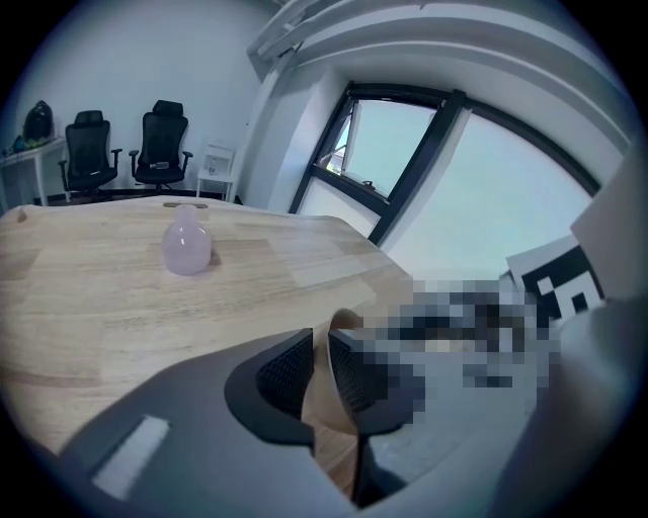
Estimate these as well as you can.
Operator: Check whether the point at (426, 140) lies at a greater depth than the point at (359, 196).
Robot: no
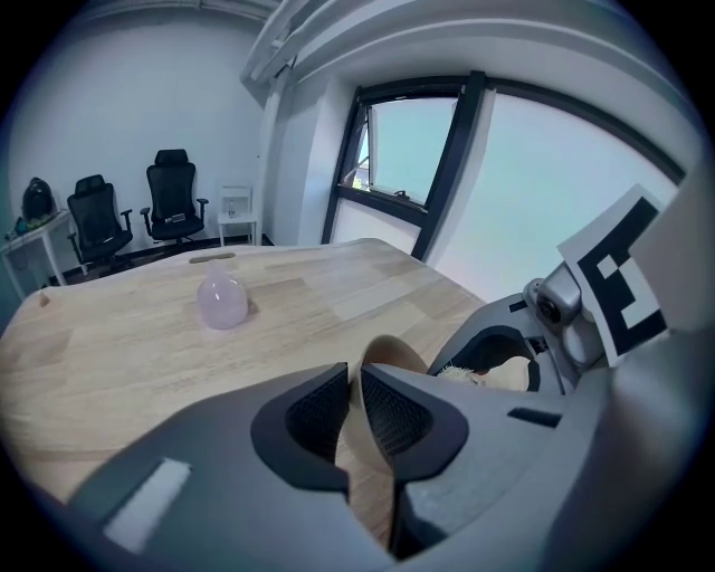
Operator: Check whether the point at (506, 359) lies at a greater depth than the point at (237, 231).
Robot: no
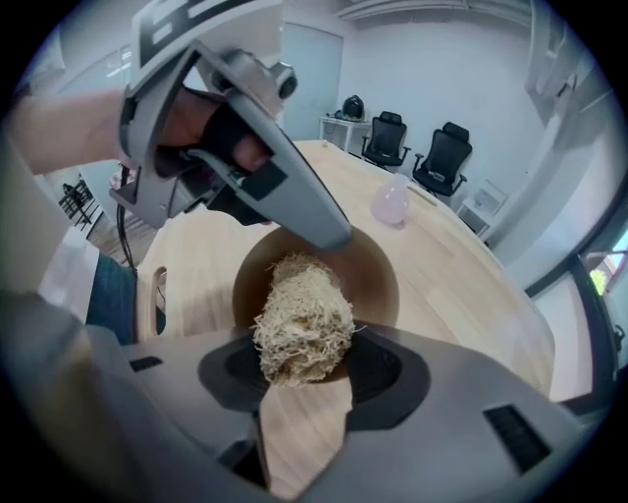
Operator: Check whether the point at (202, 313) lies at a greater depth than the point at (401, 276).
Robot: no
